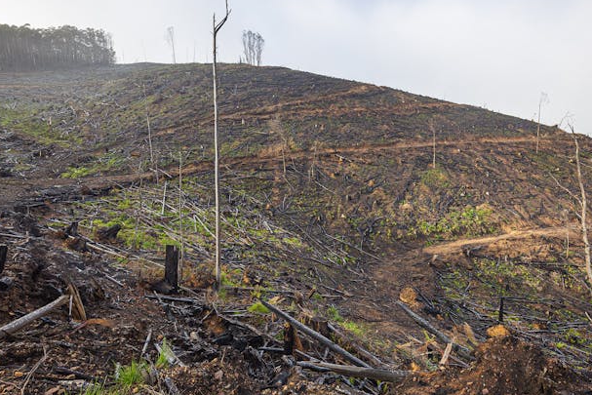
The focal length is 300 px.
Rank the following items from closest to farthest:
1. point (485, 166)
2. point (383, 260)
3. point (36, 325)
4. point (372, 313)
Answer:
1. point (36, 325)
2. point (372, 313)
3. point (383, 260)
4. point (485, 166)

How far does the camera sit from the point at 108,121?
82.3 ft

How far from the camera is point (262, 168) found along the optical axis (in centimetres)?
1974

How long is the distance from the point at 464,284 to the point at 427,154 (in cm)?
1199

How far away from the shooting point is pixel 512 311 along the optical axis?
32.6ft

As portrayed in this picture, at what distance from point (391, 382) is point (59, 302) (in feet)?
15.9

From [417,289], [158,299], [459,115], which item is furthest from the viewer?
[459,115]

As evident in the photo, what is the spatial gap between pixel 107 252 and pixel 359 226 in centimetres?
1095

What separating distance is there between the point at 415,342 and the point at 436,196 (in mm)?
12483

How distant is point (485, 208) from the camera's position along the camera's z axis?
16114 millimetres

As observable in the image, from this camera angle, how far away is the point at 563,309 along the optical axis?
1013 centimetres

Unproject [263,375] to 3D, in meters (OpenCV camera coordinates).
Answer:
(-0.45, 2.55, 4.40)

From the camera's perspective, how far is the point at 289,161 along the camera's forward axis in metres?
20.6

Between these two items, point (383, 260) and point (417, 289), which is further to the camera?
point (383, 260)

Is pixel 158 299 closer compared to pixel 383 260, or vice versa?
pixel 158 299

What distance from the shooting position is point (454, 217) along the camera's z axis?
52.4ft

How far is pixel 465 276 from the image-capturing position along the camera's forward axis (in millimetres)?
12083

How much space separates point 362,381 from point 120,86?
37.3m

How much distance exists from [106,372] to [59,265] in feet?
13.7

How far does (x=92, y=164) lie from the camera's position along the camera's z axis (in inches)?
742

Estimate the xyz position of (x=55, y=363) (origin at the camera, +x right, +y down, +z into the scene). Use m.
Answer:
(-2.48, 1.71, 3.28)

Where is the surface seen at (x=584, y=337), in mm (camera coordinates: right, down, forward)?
(8575, 4154, 8489)
